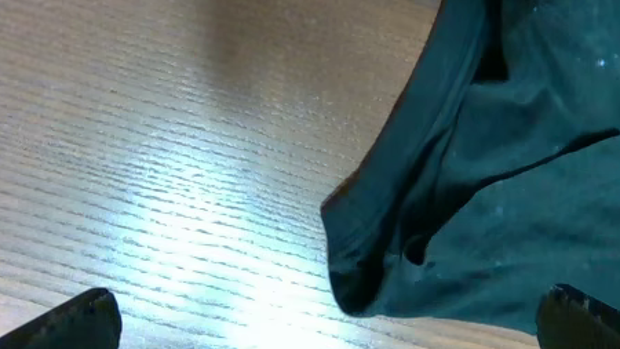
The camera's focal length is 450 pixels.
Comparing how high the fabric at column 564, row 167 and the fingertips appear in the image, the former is higher.
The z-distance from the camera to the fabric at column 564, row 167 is 0.225 meters.
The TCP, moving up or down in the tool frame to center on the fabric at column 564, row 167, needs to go 0.034 meters down.
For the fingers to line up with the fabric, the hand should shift 0.119 meters to the right.
